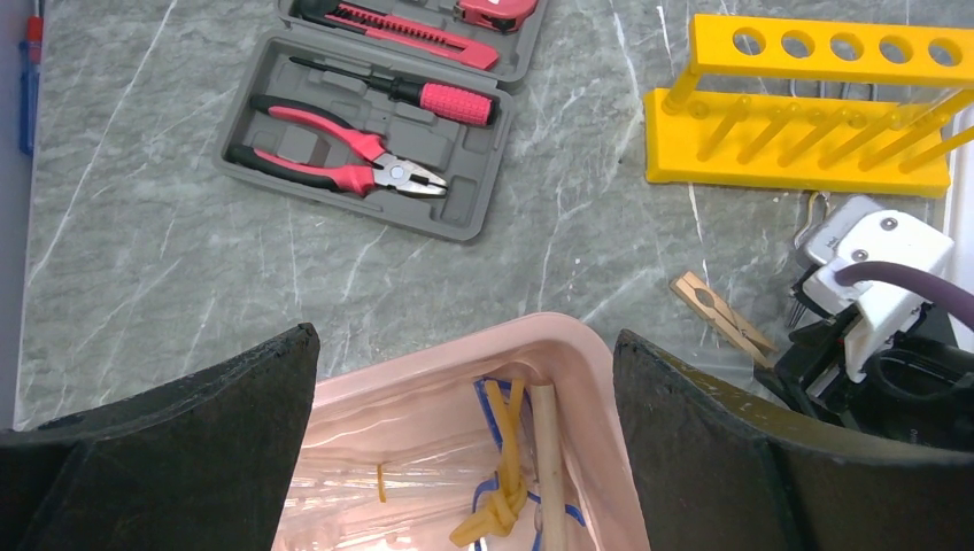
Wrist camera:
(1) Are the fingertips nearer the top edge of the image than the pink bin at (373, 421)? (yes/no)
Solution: yes
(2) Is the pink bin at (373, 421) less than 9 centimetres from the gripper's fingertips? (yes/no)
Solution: no
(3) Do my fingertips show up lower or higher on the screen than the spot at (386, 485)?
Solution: higher
